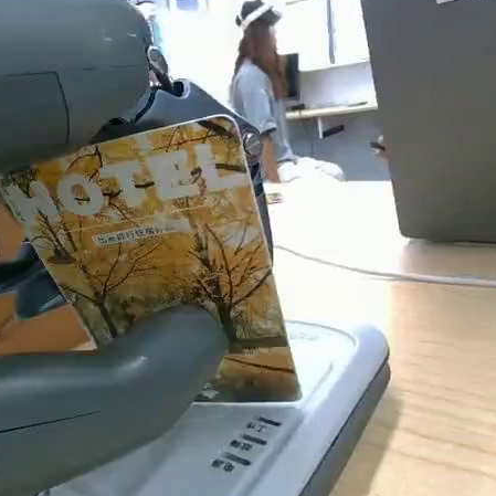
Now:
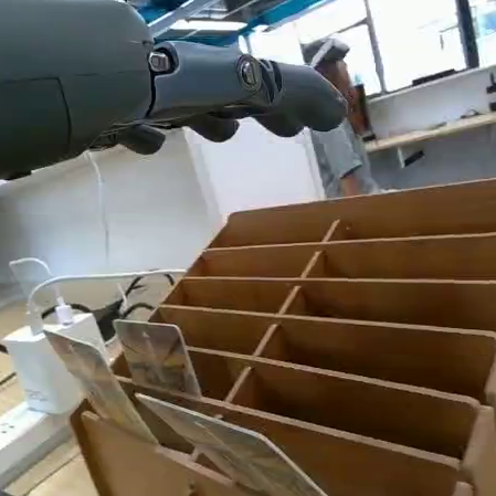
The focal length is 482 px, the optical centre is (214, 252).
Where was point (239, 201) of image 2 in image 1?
hidden
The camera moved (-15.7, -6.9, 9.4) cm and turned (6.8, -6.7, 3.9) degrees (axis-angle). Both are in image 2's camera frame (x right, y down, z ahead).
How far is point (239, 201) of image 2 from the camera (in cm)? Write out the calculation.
Same point in image 1: hidden, so can't triangulate
Depth by eye ≈ 53.9 cm
